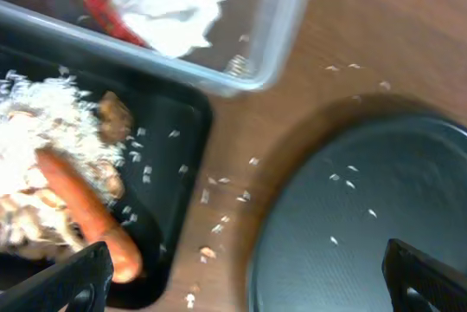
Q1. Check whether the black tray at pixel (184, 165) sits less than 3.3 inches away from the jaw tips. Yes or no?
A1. No.

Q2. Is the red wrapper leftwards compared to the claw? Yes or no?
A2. Yes.

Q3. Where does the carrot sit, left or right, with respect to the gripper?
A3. Left.

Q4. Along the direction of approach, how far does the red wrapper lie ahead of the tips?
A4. About 7.9 inches.

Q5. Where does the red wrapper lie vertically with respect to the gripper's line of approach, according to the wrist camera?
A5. Up 2.9 inches.

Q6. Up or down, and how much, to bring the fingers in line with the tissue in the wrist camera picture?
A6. Up 2.9 inches.

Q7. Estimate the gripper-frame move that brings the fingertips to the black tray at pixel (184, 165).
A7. Left 2.4 inches, down 2.1 inches, forward 6.5 inches.

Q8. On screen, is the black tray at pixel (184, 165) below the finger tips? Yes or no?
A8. No.

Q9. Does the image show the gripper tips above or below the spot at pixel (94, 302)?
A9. Above.

